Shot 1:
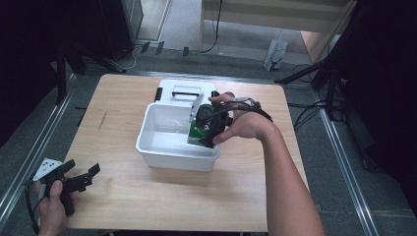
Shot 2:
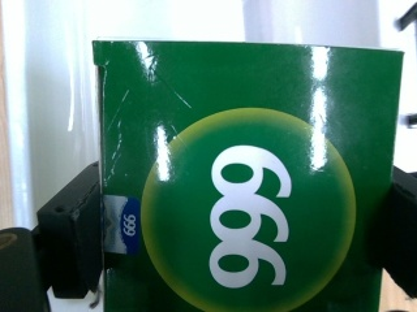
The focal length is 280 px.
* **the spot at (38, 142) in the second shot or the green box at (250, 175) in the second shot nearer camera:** green box at (250, 175) in the second shot
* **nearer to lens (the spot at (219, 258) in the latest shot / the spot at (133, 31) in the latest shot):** spot at (219, 258) in the latest shot
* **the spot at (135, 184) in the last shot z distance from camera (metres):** 0.072
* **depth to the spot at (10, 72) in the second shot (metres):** 0.214
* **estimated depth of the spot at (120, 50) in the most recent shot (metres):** 0.067
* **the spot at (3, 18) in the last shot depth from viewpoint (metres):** 0.214
